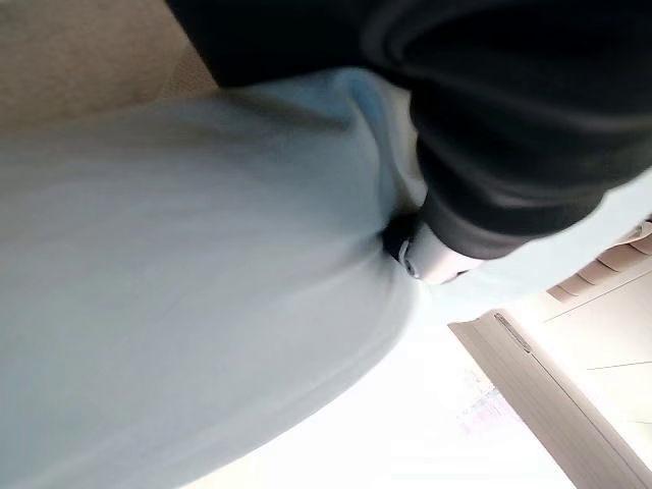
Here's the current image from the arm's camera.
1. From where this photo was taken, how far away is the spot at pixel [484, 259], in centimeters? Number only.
10.5
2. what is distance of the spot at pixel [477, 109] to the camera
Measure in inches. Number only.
2.7
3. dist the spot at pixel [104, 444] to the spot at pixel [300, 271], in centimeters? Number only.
9.3
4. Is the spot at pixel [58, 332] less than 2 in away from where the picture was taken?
no
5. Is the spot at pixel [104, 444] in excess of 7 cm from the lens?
yes
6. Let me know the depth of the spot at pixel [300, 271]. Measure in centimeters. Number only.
13.2
